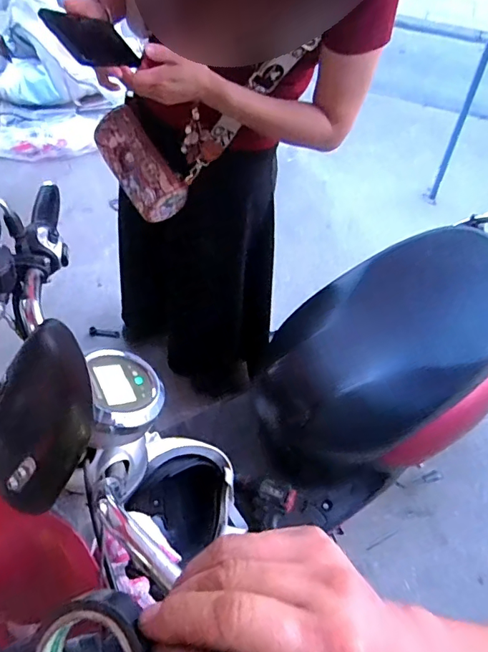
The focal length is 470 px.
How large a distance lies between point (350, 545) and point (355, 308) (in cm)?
71.6

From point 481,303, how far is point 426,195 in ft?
3.929

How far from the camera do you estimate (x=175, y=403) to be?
146.5 centimetres

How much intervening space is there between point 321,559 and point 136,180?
30.89 inches

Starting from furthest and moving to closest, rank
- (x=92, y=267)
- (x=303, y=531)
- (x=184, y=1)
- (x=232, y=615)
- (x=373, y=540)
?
(x=92, y=267)
(x=373, y=540)
(x=184, y=1)
(x=303, y=531)
(x=232, y=615)

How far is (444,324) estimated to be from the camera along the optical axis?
0.850m

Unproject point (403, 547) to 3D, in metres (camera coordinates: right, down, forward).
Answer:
(0.425, 0.591, 1.256)

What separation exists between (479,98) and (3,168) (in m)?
2.128

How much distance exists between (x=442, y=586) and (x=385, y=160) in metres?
1.642

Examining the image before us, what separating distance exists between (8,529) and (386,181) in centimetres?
192.1

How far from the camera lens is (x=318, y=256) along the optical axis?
1848 millimetres

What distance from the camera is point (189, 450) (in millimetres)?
795

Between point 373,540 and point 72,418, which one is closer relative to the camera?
point 72,418

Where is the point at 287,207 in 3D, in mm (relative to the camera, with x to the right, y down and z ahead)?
(175, -479, 1905)

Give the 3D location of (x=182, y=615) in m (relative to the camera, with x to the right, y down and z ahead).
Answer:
(-0.025, 0.117, 0.190)

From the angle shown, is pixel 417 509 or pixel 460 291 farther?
pixel 417 509

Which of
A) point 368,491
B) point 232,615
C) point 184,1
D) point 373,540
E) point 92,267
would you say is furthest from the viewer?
point 92,267

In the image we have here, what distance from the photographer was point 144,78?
63.5 centimetres

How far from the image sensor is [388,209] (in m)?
1.926

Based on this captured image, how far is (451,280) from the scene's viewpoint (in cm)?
89.7

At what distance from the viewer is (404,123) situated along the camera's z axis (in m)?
2.176

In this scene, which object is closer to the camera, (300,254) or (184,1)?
(184,1)

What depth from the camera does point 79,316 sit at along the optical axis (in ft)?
5.138
